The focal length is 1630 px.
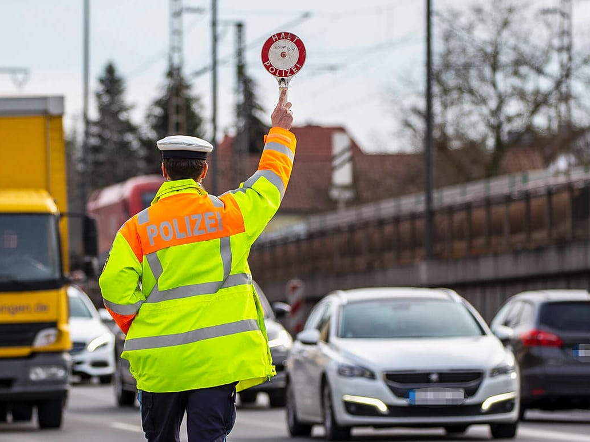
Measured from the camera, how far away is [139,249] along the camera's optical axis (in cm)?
640

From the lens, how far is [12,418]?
19.7 m

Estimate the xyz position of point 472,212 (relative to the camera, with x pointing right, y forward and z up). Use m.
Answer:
(4.04, 37.15, 0.20)

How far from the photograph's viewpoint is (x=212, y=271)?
6.32 meters

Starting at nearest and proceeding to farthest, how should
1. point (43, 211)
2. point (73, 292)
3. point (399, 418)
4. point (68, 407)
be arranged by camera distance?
point (399, 418) < point (43, 211) < point (68, 407) < point (73, 292)

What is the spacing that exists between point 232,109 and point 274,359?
3557 centimetres

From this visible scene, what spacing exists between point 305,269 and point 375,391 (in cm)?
3452

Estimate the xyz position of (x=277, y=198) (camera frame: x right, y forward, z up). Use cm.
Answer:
(-7, 647, 9)

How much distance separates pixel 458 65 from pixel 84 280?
130 ft

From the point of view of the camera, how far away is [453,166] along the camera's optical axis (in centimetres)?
6264

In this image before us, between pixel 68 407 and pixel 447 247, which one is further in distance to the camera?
pixel 447 247

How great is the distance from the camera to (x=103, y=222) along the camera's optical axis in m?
53.5

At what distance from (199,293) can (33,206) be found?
1118 centimetres

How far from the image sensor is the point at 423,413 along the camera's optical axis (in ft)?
47.5

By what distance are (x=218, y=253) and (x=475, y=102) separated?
53.8 metres

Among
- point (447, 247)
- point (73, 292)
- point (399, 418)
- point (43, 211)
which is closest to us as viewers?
point (399, 418)

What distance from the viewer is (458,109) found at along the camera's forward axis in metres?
60.0

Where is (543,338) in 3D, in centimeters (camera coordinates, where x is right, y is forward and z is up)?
(273, 1790, -129)

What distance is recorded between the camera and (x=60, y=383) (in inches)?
672

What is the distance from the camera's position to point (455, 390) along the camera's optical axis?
14.5 m

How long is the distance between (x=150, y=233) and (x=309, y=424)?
9.92 meters

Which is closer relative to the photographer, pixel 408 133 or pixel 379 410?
pixel 379 410

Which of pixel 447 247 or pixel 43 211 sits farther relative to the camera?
pixel 447 247
